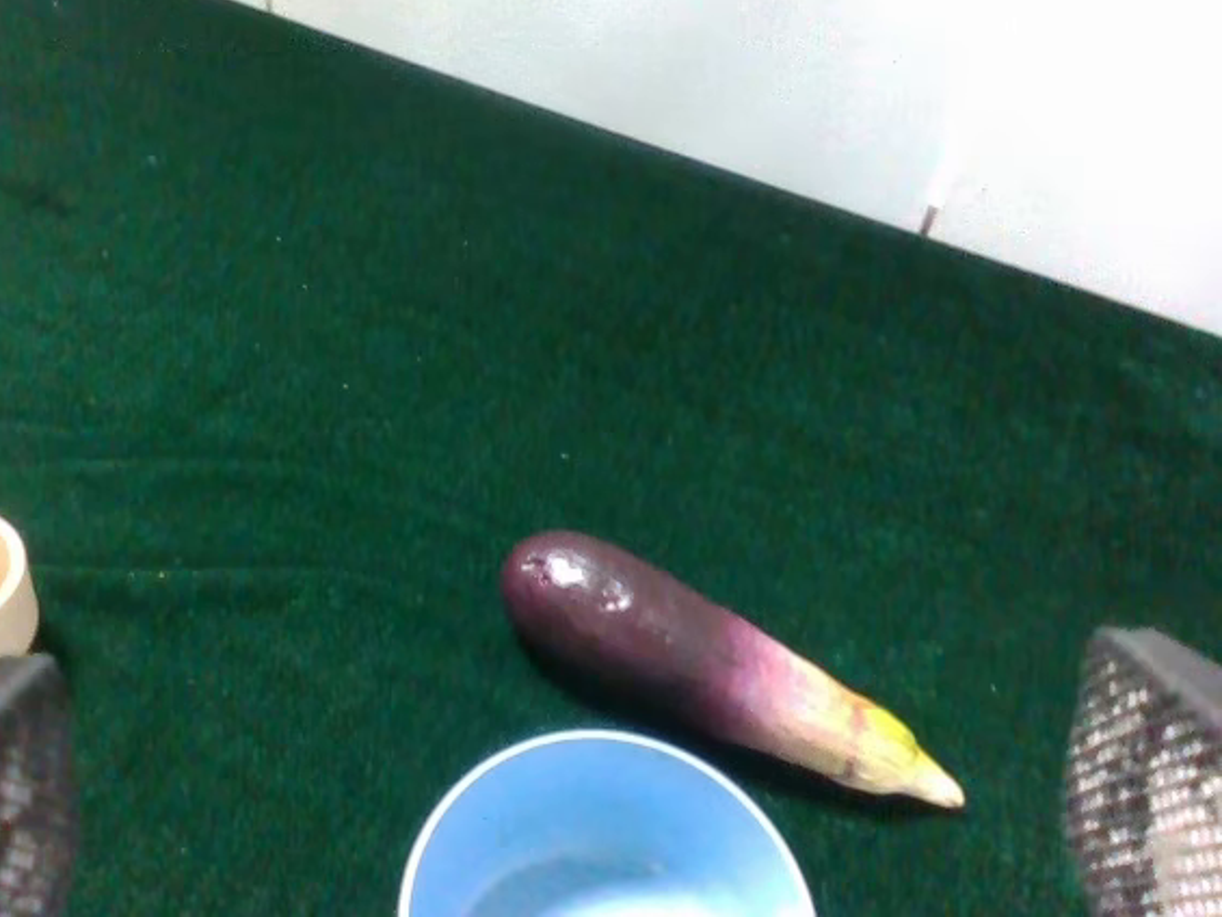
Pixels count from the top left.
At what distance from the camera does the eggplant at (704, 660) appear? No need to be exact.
45 centimeters

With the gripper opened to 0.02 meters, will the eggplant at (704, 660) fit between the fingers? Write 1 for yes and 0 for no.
0

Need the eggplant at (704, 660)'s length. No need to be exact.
18 centimeters

